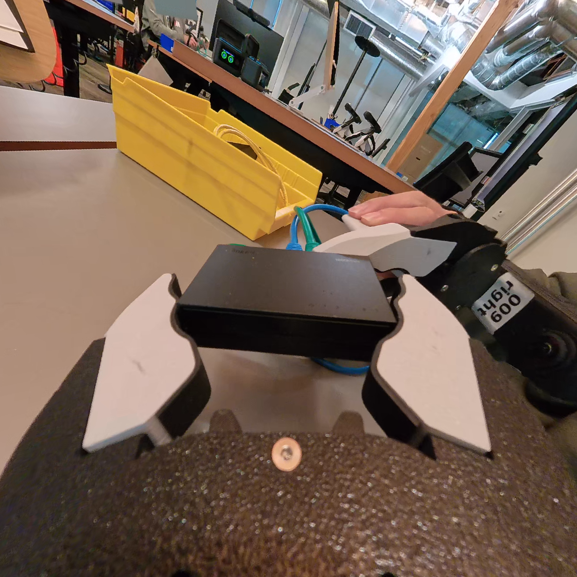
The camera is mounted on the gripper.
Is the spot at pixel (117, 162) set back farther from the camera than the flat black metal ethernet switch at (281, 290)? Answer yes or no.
Yes.
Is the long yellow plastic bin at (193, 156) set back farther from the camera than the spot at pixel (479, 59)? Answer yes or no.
No.
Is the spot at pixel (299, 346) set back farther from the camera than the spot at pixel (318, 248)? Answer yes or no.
No.
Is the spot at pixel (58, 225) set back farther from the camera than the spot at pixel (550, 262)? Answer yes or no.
No.
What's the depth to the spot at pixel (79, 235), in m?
0.224 m.
